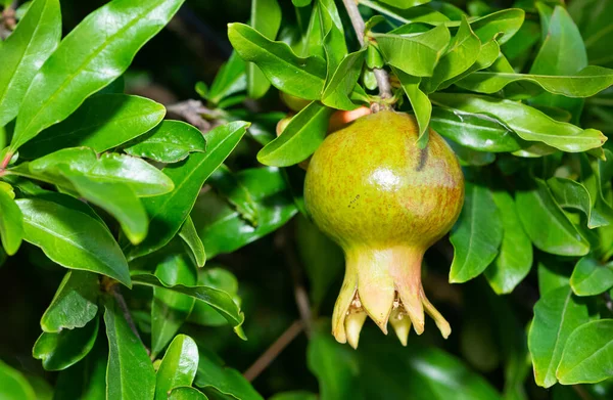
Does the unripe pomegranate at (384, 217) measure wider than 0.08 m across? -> No.
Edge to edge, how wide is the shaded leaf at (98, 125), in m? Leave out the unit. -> 0.016
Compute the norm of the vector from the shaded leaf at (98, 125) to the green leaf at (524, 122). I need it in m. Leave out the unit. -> 0.123
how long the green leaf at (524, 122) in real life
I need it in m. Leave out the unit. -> 0.052
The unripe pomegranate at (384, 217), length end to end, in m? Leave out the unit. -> 0.061
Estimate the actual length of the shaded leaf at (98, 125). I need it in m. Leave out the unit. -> 0.043
